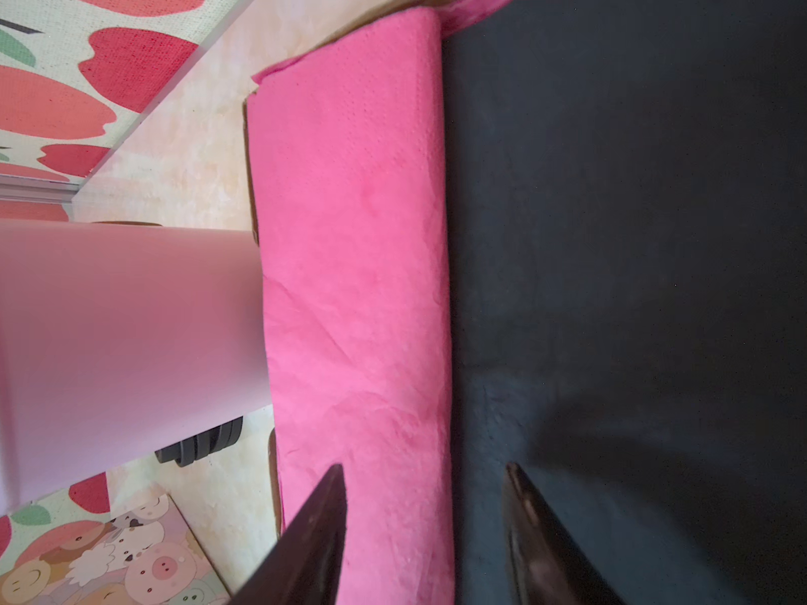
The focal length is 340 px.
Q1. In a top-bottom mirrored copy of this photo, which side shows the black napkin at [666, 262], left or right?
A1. Right

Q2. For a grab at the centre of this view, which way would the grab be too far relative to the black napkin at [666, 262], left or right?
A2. Left

